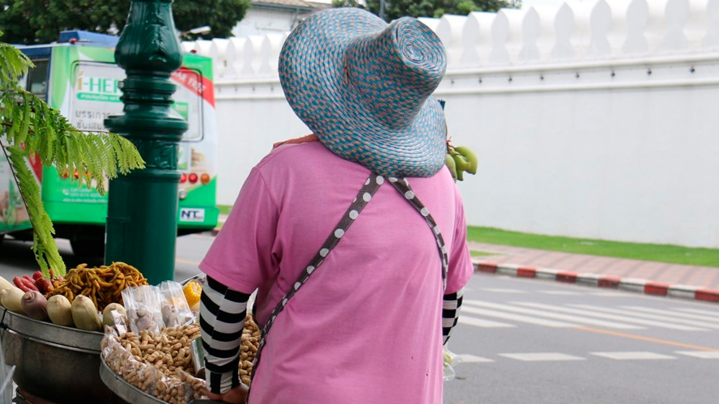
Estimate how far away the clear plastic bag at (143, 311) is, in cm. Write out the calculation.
Opposite edges: (145, 284), (153, 331)
Physical size ≈ 13.4 cm
Size in the image = √((153 − 145)² + (331 − 284)²) = 48 px
Focal length ≈ 1160 px
Depth = focal length × physical size / size in the image = 1160 × 13.4 / 48 = 323.8 cm
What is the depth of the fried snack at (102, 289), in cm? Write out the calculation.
Opposite edges: (52, 288), (148, 283)
Physical size ≈ 28.9 cm
Size in the image = √((148 − 52)² + (288 − 283)²) = 96 px
Depth = focal length × physical size / size in the image = 1160 × 28.9 / 96 = 349.2 cm
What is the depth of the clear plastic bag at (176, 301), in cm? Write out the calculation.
Opposite edges: (166, 280), (181, 325)
Physical size ≈ 13.5 cm
Size in the image = √((181 − 166)² + (325 − 280)²) = 47 px
Depth = focal length × physical size / size in the image = 1160 × 13.5 / 47 = 333.2 cm
